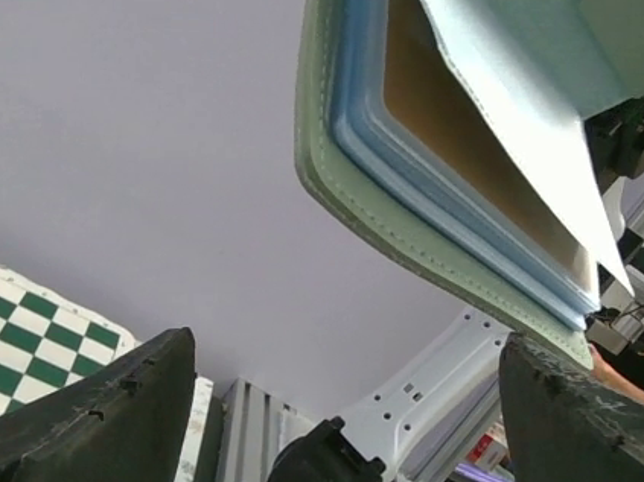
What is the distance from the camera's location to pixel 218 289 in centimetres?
81.7

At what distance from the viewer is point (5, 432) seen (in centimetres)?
8.8

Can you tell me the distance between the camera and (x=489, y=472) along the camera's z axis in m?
1.03

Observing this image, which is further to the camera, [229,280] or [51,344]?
[229,280]

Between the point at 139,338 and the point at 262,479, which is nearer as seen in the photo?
the point at 262,479

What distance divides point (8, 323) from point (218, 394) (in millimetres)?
282

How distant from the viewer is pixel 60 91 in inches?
29.07

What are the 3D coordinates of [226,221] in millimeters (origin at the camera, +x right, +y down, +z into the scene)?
(-114, -23, 793)

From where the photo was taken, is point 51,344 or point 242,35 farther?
point 242,35

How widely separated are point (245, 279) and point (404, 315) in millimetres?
209

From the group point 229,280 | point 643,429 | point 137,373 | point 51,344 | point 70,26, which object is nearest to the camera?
point 643,429

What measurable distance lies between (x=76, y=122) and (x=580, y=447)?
0.74 m

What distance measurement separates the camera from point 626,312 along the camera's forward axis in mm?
1040

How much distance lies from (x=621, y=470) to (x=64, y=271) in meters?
0.80

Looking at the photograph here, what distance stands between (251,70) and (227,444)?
0.41 meters

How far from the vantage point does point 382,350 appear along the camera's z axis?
857 millimetres

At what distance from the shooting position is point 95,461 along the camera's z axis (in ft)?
0.31

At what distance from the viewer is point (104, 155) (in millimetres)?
762

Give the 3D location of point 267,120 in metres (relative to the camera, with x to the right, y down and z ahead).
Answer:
(-0.062, -0.138, 0.762)

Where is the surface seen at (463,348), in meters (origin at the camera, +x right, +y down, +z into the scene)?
(0.119, 0.091, 0.543)

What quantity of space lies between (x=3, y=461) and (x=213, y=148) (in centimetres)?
71.0

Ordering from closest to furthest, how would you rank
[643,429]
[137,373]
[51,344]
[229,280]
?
1. [643,429]
2. [137,373]
3. [51,344]
4. [229,280]

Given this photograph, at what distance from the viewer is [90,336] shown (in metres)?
0.72
